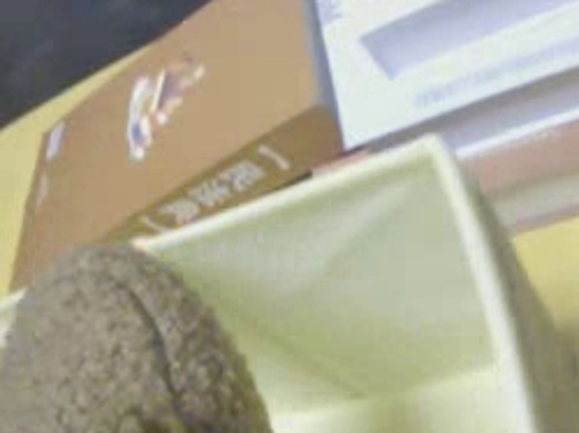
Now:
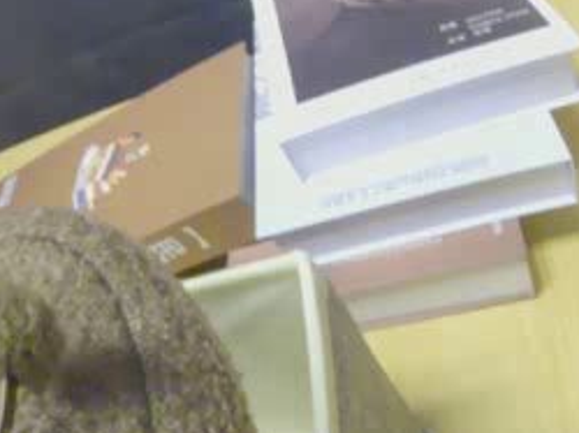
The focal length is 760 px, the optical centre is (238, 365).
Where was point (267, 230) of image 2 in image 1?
[357, 138]
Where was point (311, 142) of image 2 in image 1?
[394, 34]
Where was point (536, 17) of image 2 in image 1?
out of view
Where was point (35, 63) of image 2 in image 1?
[67, 14]
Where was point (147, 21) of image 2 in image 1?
out of view
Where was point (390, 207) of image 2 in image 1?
[497, 98]
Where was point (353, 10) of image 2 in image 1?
out of view
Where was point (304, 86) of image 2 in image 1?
out of view
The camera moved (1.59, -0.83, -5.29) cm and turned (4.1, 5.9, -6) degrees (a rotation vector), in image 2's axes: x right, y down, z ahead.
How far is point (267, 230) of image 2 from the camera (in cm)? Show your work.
In image 1: (357, 138)
Lens distortion: too large to triangulate
Estimated depth ≈ 39.3 cm
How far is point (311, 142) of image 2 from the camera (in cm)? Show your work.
In image 1: (394, 34)
Lens distortion: too large to triangulate
Estimated depth ≈ 37.6 cm
